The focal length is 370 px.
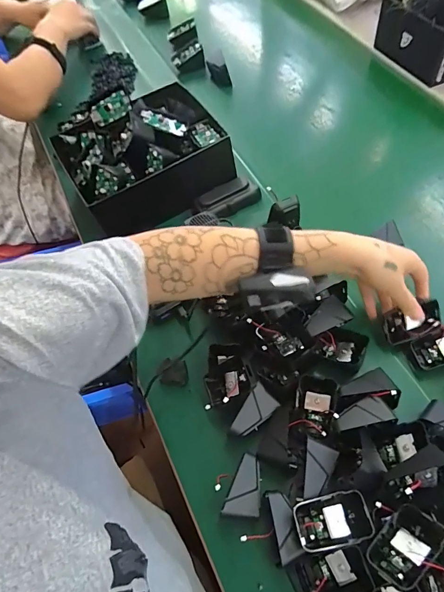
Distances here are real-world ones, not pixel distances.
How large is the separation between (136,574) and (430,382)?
0.380m

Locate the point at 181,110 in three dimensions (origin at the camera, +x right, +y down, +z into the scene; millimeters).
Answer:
(-57, -279, 625)

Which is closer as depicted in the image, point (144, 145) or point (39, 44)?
point (144, 145)

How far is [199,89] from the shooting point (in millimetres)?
849

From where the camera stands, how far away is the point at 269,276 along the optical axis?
13.85 inches

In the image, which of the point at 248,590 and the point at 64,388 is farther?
the point at 248,590

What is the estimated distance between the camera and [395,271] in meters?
0.387

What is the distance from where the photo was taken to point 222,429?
1.382 feet

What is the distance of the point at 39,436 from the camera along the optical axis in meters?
0.271

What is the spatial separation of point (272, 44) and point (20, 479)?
4.530ft

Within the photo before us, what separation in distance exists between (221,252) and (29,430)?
211 mm

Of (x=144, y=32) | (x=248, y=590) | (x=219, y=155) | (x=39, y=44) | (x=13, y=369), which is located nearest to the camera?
(x=13, y=369)

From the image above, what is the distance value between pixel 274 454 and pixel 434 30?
31.31 inches

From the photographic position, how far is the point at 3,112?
77.4cm

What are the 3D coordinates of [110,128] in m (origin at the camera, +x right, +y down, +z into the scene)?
(-0.170, -0.257, 0.650)

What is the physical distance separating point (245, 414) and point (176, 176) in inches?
14.29

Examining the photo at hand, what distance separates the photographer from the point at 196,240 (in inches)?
14.07

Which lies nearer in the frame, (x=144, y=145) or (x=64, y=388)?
(x=64, y=388)

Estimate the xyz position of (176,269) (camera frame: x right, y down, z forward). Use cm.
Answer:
(-4.0, -2.1, 35.4)

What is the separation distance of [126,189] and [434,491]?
1.735 ft

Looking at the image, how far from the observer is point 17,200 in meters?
0.933

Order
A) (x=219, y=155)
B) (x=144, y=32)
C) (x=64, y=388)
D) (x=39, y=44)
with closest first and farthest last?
(x=64, y=388) → (x=219, y=155) → (x=39, y=44) → (x=144, y=32)

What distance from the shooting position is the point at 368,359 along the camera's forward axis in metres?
0.460
